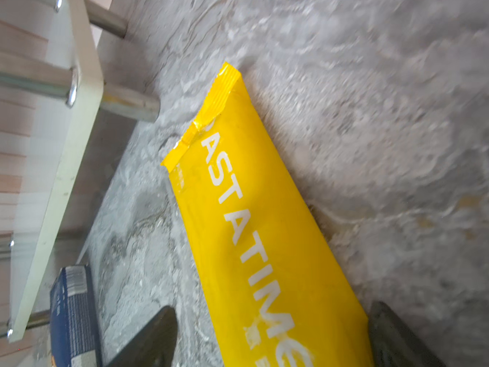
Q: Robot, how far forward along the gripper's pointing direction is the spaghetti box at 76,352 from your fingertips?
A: 0.110 m.
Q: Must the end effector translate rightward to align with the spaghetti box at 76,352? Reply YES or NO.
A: NO
